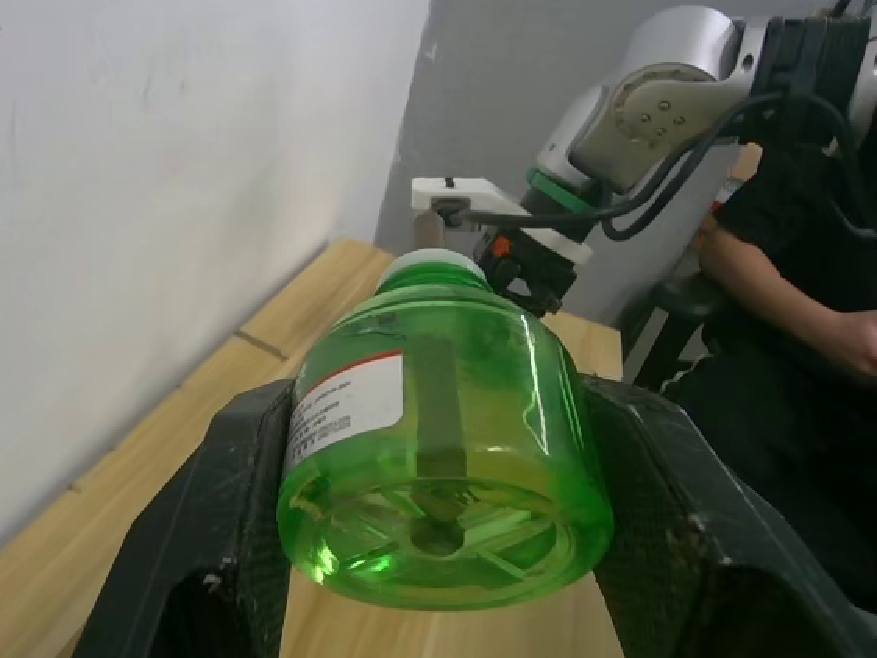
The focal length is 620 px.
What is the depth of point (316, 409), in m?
0.075
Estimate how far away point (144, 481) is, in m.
0.314
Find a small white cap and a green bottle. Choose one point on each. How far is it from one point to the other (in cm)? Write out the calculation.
Small white cap: pixel (428, 254), depth ≈ 11.4 cm
Green bottle: pixel (440, 488), depth ≈ 6.6 cm
Difference across the image ≈ 3.3 cm
Depth difference = 11.4 − 6.6 = 4.8 cm
Total distance = √(difference across the image² + depth difference²) = √(3.3² + 4.8²) = 5.8 cm
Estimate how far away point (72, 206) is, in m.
0.248
